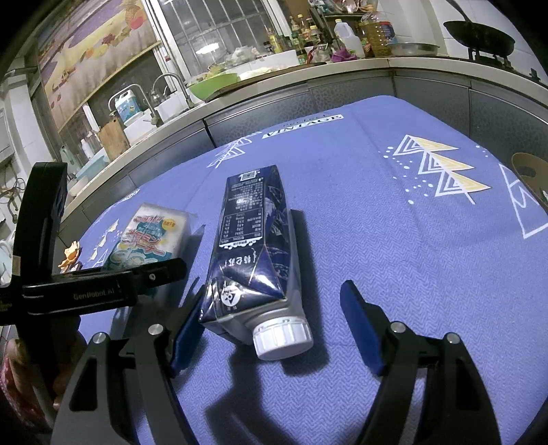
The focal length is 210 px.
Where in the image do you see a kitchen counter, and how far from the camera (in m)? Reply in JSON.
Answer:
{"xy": [274, 82], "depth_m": 0.565}

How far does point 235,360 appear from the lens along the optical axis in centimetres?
11.2

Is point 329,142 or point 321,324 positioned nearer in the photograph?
point 321,324

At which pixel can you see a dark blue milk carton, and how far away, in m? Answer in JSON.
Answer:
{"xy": [252, 240], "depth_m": 0.107}

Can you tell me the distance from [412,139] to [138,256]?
1.112 feet

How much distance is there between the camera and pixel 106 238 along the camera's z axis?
359mm

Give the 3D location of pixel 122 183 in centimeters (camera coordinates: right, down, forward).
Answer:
(-63.7, -20.4, 68.3)

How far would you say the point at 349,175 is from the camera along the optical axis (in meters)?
0.200

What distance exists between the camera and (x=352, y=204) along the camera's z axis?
170mm

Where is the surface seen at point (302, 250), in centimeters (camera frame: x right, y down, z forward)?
(2.0, 1.2, 15.6)

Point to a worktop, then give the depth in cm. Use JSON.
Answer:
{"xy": [394, 240], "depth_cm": 13.0}

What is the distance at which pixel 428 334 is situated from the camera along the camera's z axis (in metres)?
0.080

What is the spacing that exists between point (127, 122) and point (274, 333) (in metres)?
1.431

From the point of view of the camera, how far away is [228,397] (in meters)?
0.094

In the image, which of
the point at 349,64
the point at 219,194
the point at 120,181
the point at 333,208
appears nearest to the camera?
the point at 333,208

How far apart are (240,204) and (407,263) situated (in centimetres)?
11.3

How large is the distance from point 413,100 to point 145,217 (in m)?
0.885

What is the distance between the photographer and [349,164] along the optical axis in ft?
0.703

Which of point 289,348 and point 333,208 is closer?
point 289,348

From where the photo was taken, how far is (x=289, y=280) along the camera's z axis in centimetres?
9.1
